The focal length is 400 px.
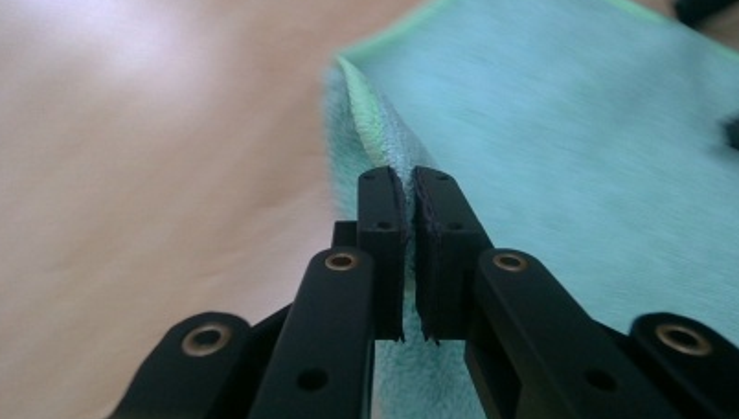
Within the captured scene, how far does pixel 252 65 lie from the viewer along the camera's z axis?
0.670 feet

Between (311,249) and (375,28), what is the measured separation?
0.397 ft

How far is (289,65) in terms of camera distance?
0.202 m

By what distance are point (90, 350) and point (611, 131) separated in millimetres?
236

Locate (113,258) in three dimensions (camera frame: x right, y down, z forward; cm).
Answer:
(-10.8, 2.1, 17.0)

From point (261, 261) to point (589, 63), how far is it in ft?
0.581

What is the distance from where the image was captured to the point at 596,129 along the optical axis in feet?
0.582

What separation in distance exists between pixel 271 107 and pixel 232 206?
0.174ft

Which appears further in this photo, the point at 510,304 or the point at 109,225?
the point at 109,225

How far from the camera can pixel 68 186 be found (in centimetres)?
18.6

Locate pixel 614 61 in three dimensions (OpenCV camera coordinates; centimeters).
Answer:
(11.8, -7.1, 18.8)

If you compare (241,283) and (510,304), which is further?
(241,283)

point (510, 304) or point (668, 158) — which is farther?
point (668, 158)

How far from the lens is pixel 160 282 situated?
16.4 centimetres

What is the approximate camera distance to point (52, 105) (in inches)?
8.11

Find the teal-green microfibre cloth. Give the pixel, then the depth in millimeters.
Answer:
(576, 144), 176 millimeters

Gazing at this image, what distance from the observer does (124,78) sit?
209 mm

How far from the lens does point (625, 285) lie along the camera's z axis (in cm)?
15.4
